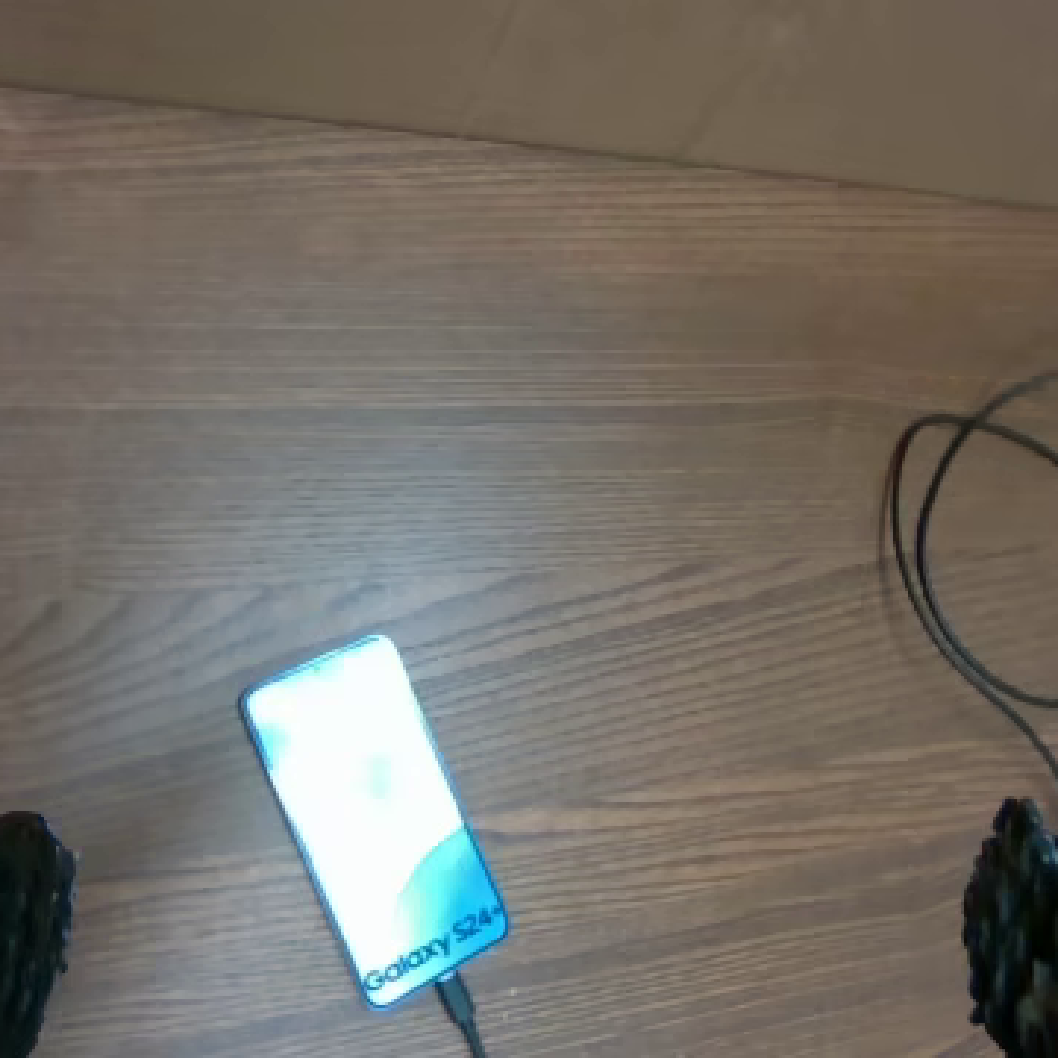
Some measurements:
will need to grip the phone, how wide is it
about 2.9 in
How much does the phone measure along its longest side?
about 6.2 in
Give the depth of the phone relative to the camera.
about 17.7 in
